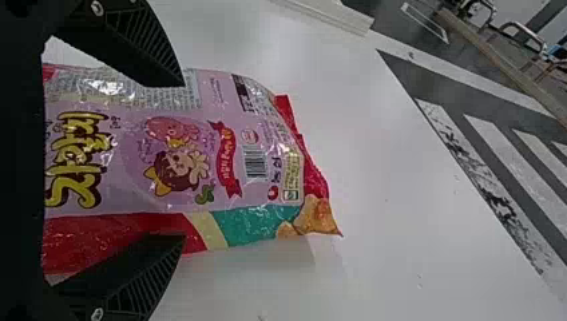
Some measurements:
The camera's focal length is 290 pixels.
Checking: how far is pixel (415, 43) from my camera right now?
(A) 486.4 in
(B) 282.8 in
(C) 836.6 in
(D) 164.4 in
D

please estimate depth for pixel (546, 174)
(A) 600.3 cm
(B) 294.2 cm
B

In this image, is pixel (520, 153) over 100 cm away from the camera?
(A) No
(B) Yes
B

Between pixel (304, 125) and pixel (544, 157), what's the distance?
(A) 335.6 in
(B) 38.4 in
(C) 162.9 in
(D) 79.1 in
C

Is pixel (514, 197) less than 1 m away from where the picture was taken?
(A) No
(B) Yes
A

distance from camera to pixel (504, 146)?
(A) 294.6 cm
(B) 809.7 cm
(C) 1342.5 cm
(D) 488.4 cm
A

